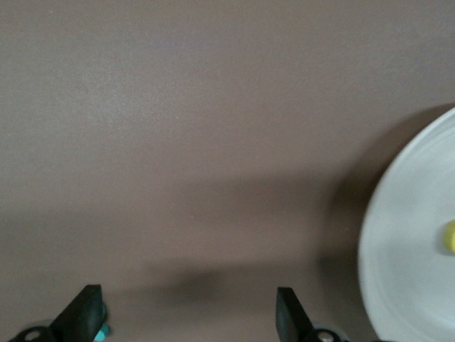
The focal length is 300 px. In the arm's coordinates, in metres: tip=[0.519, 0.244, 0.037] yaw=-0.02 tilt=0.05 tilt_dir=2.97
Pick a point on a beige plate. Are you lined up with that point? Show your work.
Beige plate: pixel (405, 262)
Going straight down, the gripper lands at: (198, 264)
Offset right in the picture ≈ 0.139 m
Offset up in the picture ≈ 0.003 m
Picture right, in the arm's axes = (cos(yaw), sin(yaw)) = (cos(-0.02), sin(-0.02)) = (1.000, -0.020)
Picture up, in the arm's axes = (-sin(yaw), cos(yaw)) = (0.020, 1.000)
Move = offset right × picture right + offset up × picture up = 0.139 × (1.000, -0.020) + 0.003 × (0.020, 1.000) = (0.139, 0.000) m
New position = tip + move = (0.519, 0.244) + (0.139, 0.000) = (0.658, 0.244) m
Length of the move = √(0.139² + 0.000²) = 0.139 m
Lined up (within 0.02 m)? 0.139 ≥ 0.02, so no
